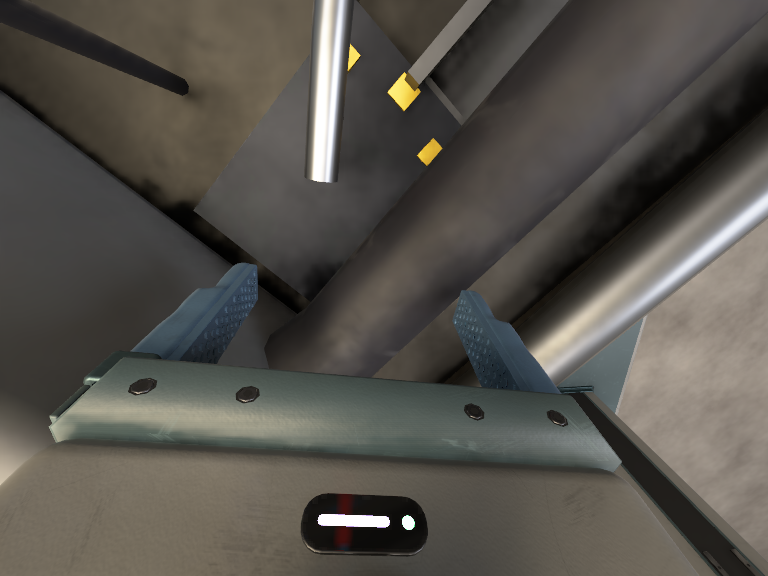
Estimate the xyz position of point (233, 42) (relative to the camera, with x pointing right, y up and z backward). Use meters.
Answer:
(-0.105, 0.171, -0.217)

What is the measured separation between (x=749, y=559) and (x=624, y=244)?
2.819 ft

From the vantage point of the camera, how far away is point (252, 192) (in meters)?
0.232

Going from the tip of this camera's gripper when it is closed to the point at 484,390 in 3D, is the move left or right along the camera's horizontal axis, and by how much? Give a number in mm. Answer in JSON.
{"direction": "right", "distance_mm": 38}

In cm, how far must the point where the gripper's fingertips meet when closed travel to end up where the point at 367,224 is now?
9.8

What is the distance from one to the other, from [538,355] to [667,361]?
164.6 cm

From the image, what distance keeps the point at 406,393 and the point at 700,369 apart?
79.66 inches

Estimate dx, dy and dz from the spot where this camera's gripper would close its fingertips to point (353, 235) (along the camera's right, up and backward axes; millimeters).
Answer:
(-12, 45, -85)

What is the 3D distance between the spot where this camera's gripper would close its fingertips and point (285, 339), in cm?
7.4

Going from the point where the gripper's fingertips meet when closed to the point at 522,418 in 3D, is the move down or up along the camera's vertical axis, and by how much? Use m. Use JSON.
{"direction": "down", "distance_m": 0.027}

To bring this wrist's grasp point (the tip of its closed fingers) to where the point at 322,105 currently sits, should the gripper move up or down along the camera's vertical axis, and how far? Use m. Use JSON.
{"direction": "up", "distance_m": 0.089}

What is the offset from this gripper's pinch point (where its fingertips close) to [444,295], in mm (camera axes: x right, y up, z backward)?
(46, -1, -12)

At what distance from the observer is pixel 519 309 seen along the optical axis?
1.004 ft

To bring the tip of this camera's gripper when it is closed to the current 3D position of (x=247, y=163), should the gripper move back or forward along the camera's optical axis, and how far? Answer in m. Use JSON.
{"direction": "forward", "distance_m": 0.062}

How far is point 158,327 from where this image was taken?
3.93 inches

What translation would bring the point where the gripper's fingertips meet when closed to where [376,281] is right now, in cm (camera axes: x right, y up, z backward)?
(0.8, 0.7, -1.1)

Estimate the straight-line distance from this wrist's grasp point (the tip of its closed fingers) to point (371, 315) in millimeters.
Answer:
20

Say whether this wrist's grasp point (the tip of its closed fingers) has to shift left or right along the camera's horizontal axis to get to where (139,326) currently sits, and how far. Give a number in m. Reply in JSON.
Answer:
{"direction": "left", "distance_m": 0.108}

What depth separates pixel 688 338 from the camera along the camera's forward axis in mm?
1370

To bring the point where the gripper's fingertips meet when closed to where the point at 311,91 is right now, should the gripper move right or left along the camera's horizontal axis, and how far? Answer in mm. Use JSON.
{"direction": "left", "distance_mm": 22}
